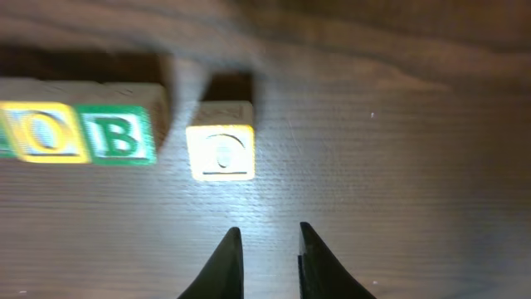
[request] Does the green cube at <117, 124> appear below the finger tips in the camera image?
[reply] No
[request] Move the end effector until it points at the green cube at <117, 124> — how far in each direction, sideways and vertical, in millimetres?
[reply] Left by 63 mm; up by 32 mm
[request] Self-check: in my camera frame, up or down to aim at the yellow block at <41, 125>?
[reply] Up
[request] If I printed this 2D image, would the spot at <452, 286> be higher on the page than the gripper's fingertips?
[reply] No
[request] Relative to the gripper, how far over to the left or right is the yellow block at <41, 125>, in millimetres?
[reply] Left by 95 mm
